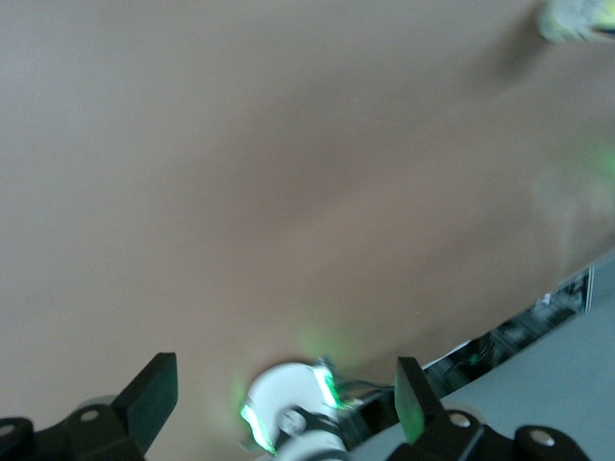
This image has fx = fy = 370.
Next: point (x=257, y=446) or the tube at pixel (x=577, y=20), which is closer to the camera? Answer: The tube at pixel (x=577, y=20).
Is the camera closer to point (x=86, y=391) than to point (x=479, y=224)? (Y/N) Answer: Y.
What's the distance from my viewpoint to point (x=161, y=380)? Answer: Around 5.3 inches.
